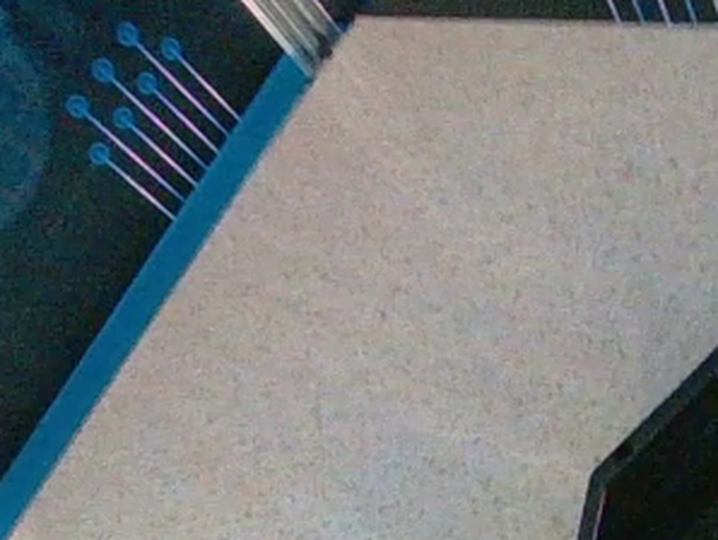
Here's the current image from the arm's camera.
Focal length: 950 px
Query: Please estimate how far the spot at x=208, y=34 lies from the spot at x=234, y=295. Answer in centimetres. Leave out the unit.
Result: 25.2
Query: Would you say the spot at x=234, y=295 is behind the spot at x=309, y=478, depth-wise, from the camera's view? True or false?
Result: True
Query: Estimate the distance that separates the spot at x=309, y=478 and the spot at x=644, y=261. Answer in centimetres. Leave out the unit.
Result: 23.6
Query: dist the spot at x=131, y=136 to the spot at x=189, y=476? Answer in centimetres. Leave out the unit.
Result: 31.4
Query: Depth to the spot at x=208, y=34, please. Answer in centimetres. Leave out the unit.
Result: 84.0
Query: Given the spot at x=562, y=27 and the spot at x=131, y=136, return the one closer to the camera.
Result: spot at x=562, y=27
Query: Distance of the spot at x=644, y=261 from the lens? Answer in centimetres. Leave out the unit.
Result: 54.2
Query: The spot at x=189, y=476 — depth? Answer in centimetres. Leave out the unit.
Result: 64.4
